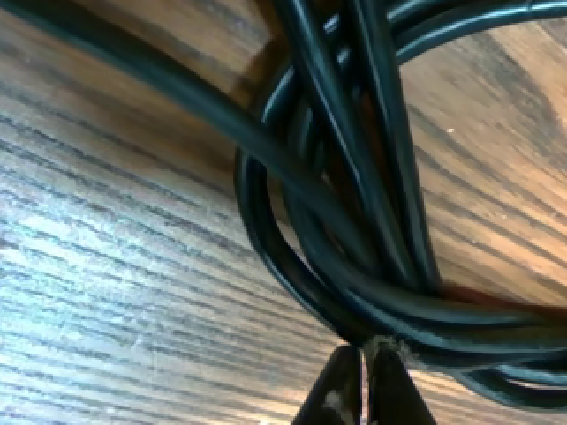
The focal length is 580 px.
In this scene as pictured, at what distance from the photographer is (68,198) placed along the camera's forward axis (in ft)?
0.289

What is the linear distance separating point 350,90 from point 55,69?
0.038 metres

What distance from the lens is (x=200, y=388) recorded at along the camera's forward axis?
0.381 feet

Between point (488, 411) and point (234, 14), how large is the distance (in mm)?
112

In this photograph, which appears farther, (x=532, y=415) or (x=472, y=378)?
(x=532, y=415)

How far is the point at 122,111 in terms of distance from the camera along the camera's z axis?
0.266ft

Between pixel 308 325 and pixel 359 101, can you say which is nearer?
pixel 359 101

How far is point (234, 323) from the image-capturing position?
108 mm

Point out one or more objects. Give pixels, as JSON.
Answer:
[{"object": "cables", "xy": [387, 171]}]

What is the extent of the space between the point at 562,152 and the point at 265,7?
57mm

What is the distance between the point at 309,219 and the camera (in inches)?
3.54

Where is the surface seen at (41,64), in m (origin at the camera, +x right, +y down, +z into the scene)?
(-0.030, -0.019, 0.076)

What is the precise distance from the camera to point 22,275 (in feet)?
0.312

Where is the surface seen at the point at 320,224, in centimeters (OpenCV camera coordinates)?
(0.6, 0.2, 9.1)

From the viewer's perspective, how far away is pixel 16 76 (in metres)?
0.077

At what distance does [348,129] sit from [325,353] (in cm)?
5.3

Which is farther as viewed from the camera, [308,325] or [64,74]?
[308,325]

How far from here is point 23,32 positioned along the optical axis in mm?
74
